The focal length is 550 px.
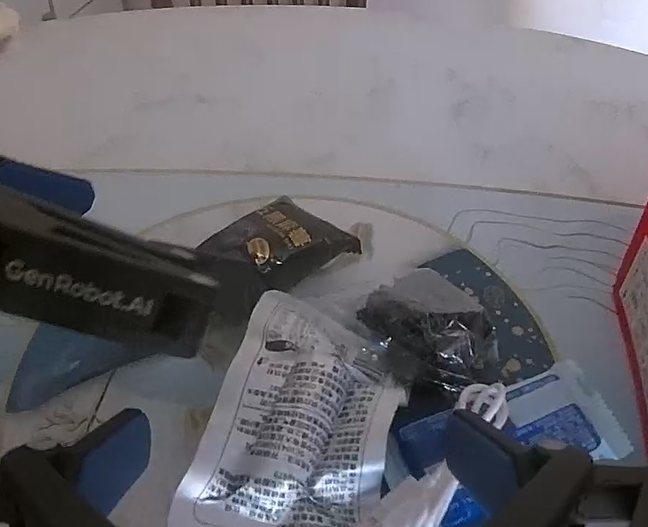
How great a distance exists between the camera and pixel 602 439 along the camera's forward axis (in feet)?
0.608

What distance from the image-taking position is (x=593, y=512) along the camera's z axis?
0.261 ft

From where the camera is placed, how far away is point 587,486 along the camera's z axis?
0.259 ft

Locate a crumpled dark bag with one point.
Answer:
[427, 321]

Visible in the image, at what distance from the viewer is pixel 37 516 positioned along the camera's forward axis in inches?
2.56

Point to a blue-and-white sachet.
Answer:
(552, 418)

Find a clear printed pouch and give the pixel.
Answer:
[291, 435]

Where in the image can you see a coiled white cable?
[427,494]
